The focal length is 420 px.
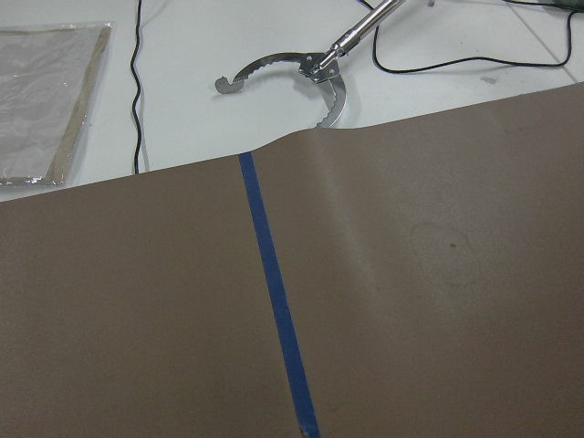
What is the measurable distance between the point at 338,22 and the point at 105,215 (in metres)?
0.436

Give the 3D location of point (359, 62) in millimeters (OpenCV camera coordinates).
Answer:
(86, -203, 541)

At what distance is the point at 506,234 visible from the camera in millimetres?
287

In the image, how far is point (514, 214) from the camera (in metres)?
0.295

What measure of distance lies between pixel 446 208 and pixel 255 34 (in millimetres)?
404

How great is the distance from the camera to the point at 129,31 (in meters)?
0.592

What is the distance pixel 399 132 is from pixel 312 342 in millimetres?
181

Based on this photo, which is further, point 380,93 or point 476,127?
point 380,93

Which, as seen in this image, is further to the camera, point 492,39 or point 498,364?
point 492,39

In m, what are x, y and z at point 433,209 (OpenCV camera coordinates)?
(0.100, -0.008, 0.300)

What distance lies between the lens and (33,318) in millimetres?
270

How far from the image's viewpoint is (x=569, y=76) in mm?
513

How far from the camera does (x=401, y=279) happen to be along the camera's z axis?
10.75 inches

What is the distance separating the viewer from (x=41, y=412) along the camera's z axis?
0.787 feet

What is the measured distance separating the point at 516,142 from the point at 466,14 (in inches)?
13.70

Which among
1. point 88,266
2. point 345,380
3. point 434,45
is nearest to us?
point 345,380

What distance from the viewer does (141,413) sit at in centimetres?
23.8

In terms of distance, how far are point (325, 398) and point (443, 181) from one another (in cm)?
17.5

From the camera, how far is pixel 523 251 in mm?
280

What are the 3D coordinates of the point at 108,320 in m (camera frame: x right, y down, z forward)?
(-0.116, 0.063, 0.267)

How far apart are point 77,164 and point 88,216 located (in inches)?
7.62

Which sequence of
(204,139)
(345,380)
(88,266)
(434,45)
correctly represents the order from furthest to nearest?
(434,45), (204,139), (88,266), (345,380)

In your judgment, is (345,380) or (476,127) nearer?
(345,380)
